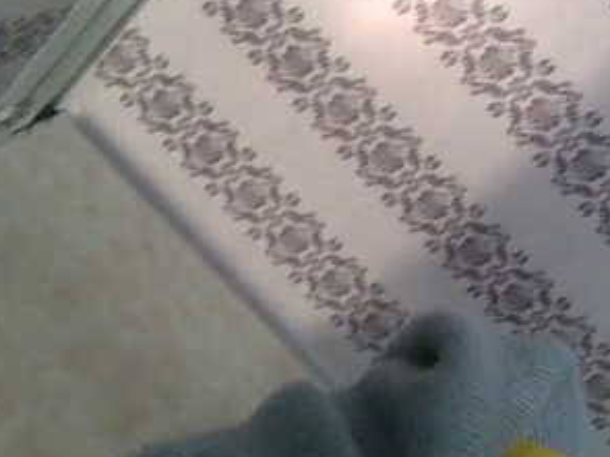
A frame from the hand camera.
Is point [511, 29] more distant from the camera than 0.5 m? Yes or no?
Yes
